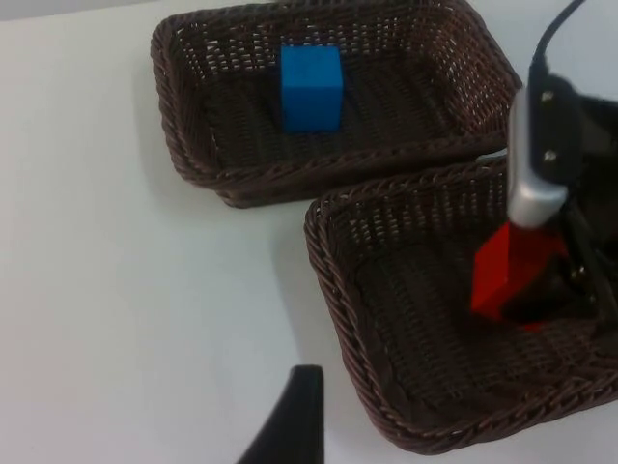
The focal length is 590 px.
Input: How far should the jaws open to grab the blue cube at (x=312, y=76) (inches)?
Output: 1.9 in.
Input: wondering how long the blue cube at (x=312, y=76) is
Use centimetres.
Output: 6.9 cm.
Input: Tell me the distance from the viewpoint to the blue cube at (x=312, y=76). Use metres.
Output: 0.482 m.
